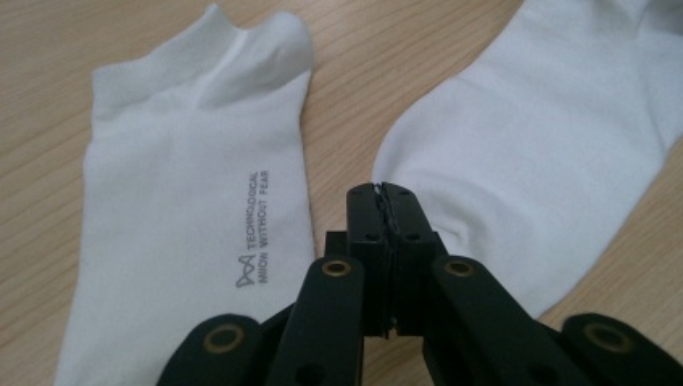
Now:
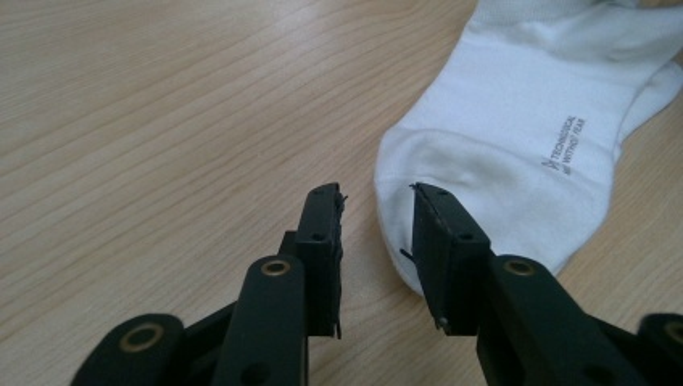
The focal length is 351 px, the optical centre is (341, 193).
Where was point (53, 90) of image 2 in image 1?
[56, 83]
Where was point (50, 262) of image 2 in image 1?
[52, 265]
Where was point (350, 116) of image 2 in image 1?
[358, 107]
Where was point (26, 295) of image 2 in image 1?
[30, 297]
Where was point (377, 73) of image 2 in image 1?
[391, 56]
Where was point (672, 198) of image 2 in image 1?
out of view
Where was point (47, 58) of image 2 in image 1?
[50, 49]
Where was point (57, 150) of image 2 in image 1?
[59, 147]
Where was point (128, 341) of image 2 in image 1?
on the gripper
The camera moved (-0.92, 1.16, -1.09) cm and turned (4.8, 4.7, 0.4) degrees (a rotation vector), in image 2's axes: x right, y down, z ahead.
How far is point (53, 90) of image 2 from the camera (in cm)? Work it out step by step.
Match in image 1: (56, 83)
Lens distortion: small
Corrected for the turn = (56, 83) rotated by (-4.8, -4.7, -0.4) degrees = (12, 110)
Parallax in x = 12 - 53 = -41 px
Pixels from centre = 12 - 341 = -329 px
Depth = (focal length * move right - pixels from centre * move ahead) / parallax = (351 * (-0.92) - (-329) * (-1.09)) / (-41) = (-322.92 - 358.61) / (-41) = -681.53 / (-41) = 16.6 cm
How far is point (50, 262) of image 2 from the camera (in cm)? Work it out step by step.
Match in image 1: (52, 265)
Lens distortion: small
Corrected for the turn = (52, 265) rotated by (-4.8, -4.7, -0.4) degrees = (-7, 306)
Parallax in x = -7 - 50 = -57 px
Pixels from centre = -7 - 341 = -348 px
Depth = (focal length * move right - pixels from centre * move ahead) / parallax = (351 * (-0.92) - (-348) * (-1.09)) / (-57) = (-322.92 - 379.32) / (-57) = -702.24 / (-57) = 12.3 cm
